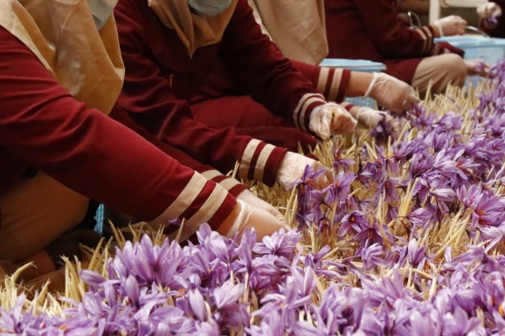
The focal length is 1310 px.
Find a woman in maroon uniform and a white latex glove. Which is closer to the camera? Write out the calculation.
Woman in maroon uniform: at (213, 47), depth ≈ 271.8 cm
White latex glove: at (250, 220), depth ≈ 212.5 cm
Depths: 212.5 < 271.8
Closer: white latex glove
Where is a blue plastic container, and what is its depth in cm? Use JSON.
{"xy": [480, 47], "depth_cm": 431.7}
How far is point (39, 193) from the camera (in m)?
2.268
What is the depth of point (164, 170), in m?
2.055
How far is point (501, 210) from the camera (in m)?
2.155
